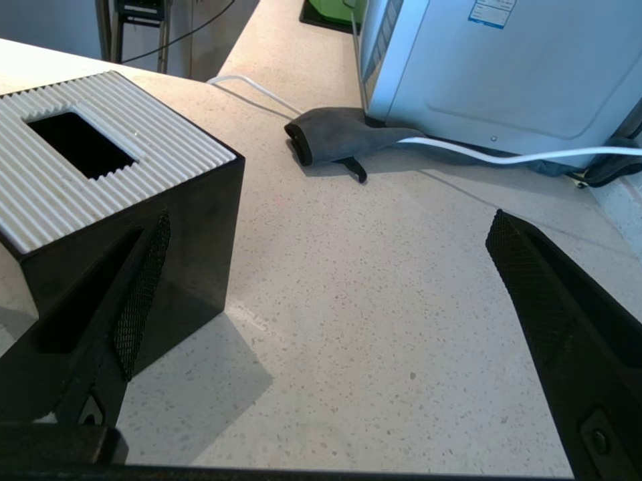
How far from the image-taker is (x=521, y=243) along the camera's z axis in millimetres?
120

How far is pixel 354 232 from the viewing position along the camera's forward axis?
47.3 centimetres

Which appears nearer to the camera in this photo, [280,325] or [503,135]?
[280,325]

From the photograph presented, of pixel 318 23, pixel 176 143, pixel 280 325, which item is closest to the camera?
pixel 176 143

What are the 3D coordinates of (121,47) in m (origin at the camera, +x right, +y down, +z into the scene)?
(-0.642, -0.621, 1.348)

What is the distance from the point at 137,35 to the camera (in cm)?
135.9

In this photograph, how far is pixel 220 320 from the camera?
356 mm

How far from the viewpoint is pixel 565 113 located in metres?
0.642

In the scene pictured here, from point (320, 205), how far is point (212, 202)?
235 millimetres

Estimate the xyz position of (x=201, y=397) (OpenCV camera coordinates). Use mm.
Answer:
(-86, 113, 304)

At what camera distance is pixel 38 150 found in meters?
0.230

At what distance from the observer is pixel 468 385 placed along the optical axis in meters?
0.368

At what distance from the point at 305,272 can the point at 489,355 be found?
7.20 inches

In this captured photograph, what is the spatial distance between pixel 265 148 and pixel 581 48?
438mm

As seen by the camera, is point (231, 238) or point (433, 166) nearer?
point (231, 238)

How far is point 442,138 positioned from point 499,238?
56.2 cm

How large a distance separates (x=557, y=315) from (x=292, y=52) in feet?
2.669

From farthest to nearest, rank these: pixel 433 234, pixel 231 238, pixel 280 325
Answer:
pixel 433 234 → pixel 280 325 → pixel 231 238

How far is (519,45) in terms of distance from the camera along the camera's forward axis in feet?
1.910

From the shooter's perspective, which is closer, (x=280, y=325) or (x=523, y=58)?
(x=280, y=325)

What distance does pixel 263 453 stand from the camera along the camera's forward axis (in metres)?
0.287

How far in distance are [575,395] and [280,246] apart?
1.163 feet

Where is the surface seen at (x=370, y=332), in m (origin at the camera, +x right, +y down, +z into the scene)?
(0.043, 0.080, 0.383)
